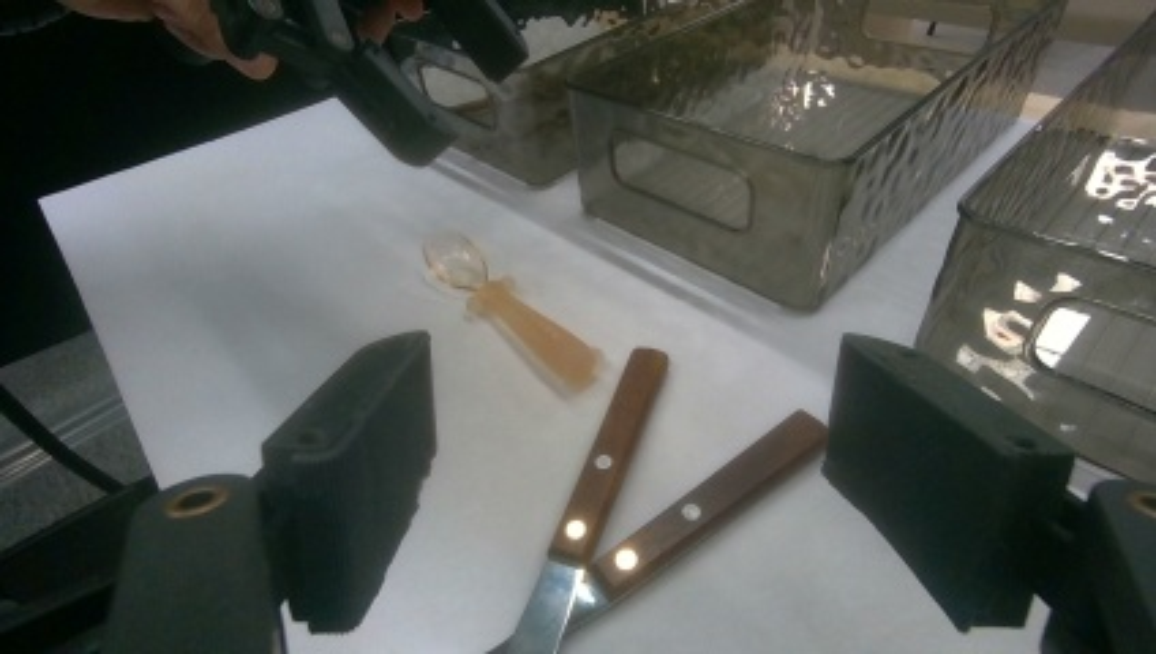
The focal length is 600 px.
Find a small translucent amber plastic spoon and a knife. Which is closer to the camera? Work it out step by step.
Small translucent amber plastic spoon: pixel (554, 347), depth: about 26.8 cm
Knife: pixel (696, 516), depth: about 19.2 cm
Compare the depths: 19.2 < 26.8
Closer to the camera: knife
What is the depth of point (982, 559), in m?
0.068
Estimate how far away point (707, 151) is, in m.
0.253
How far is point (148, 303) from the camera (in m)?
0.329
